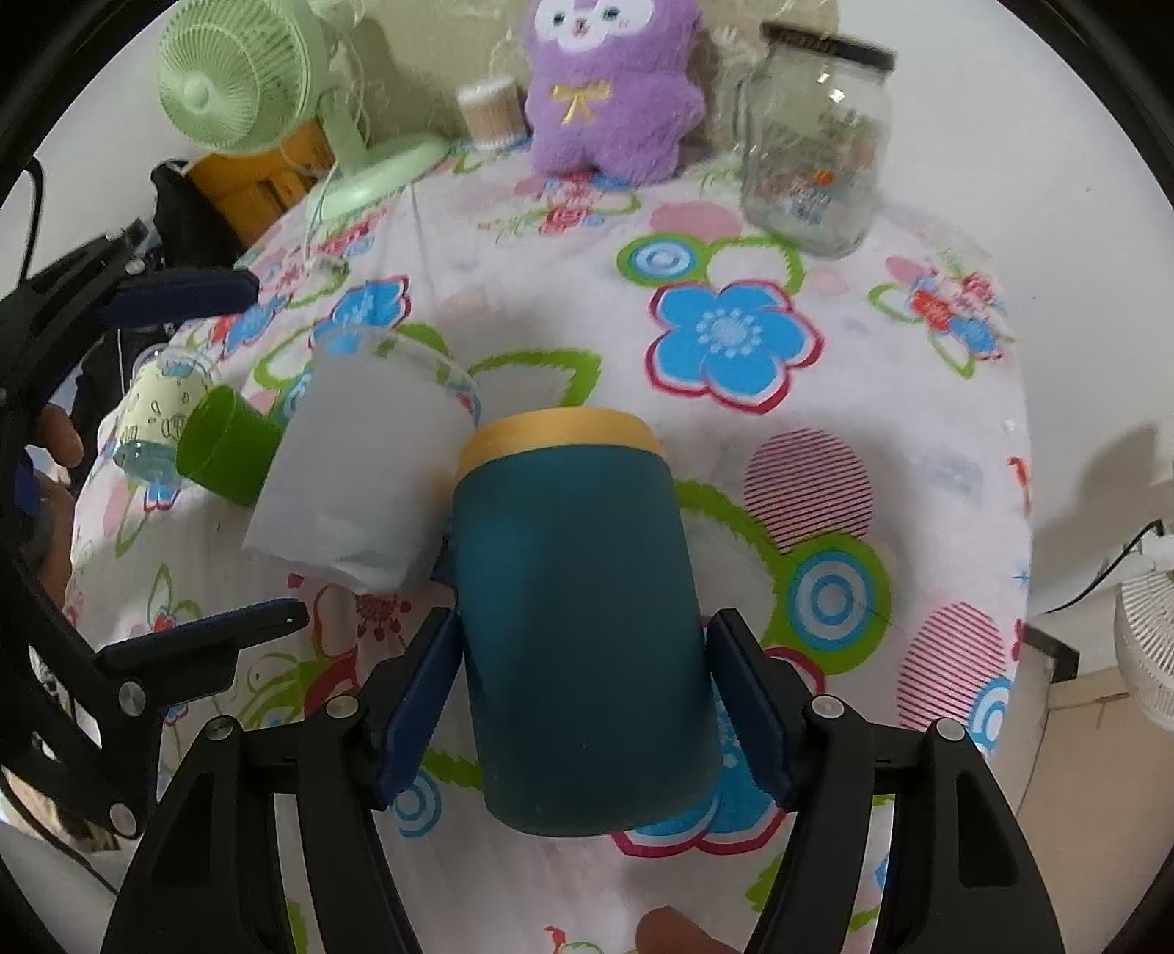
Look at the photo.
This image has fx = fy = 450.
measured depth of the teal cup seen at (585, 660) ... 92 mm
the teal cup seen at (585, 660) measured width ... 57 mm
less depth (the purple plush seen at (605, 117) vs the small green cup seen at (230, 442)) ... the small green cup
